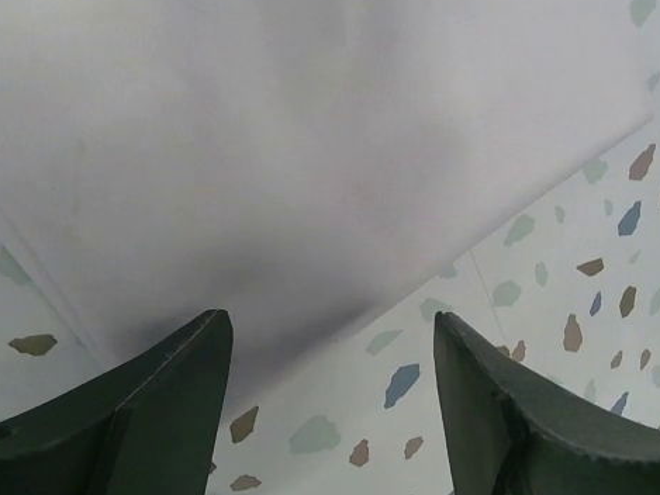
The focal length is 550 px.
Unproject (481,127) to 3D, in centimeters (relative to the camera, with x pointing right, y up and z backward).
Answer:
(5.4, 4.3, -19.1)

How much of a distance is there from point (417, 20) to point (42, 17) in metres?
0.10

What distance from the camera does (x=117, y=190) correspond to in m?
0.15

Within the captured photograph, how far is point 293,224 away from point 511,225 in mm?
93

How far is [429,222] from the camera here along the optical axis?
0.19 m

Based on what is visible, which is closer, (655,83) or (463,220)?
(463,220)

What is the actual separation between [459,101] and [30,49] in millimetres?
126

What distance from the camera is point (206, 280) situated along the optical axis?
163 mm

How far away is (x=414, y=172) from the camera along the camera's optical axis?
18.4 centimetres

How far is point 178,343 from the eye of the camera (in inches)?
4.60

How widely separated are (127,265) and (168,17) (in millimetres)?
66

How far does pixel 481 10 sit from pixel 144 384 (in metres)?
0.16

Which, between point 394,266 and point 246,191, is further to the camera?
point 394,266

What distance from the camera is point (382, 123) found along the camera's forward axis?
0.17 m

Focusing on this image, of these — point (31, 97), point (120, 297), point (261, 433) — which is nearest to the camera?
point (31, 97)

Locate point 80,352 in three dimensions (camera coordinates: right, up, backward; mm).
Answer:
(-67, -28, -152)

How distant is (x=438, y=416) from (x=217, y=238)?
119 mm

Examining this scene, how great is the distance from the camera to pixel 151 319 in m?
0.16

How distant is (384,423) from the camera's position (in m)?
0.21

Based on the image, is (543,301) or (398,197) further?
(543,301)

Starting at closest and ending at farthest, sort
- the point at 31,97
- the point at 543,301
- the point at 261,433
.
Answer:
the point at 31,97, the point at 261,433, the point at 543,301

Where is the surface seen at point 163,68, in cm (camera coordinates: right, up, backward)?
(-4.3, 4.7, -14.3)

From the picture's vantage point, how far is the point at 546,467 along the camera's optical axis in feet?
0.21
